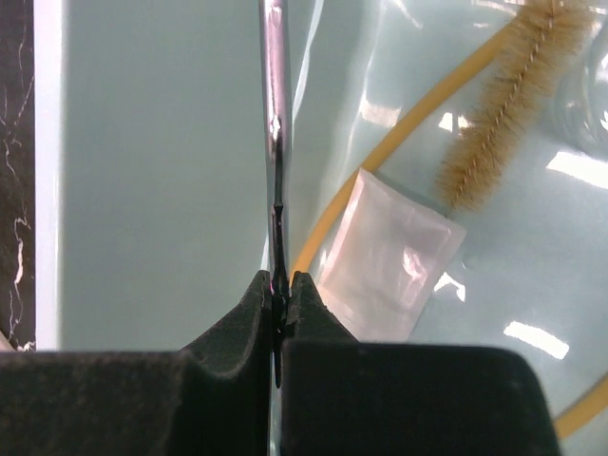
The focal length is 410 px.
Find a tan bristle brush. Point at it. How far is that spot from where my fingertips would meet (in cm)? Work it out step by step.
Where the fingertips would meet: at (284, 281), depth: about 14.9 cm
Tan bristle brush: at (550, 28), depth: about 15.5 cm
Ahead = object depth - fingertip depth = 15.5 - 14.9 = 0.6 cm
Right of the fingertips: about 10.1 cm
Down from the fingertips: about -9.5 cm
Straight-line distance = sqrt(ahead^2 + right^2 + down^2) = sqrt(0.6^2 + 10.1^2 + (-9.5)^2) = 13.9 cm
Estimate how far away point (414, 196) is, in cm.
20.1
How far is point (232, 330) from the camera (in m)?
0.090
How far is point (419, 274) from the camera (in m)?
0.209
